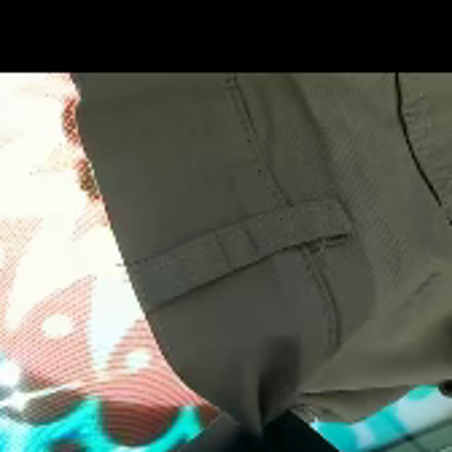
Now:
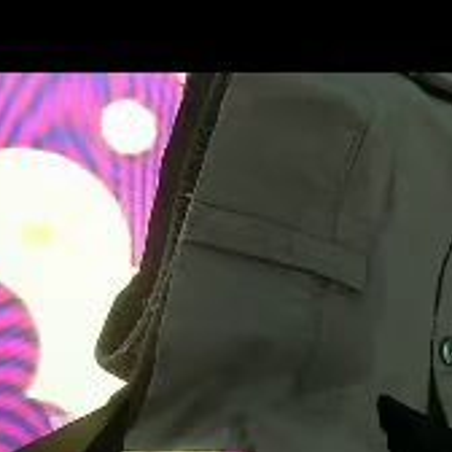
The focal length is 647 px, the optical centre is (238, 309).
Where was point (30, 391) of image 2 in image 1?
out of view
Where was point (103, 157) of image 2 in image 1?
out of view
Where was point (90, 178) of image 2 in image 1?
out of view
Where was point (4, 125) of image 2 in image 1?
out of view
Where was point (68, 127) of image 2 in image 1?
out of view
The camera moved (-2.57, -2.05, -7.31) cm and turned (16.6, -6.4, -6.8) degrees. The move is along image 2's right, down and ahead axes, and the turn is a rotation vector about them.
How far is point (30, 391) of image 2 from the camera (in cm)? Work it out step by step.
Same point in image 1: out of view, so can't triangulate
Depth by eye ≈ 21.6 cm
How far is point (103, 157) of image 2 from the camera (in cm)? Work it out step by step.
Same point in image 1: out of view, so can't triangulate
Depth by eye ≈ 20.8 cm
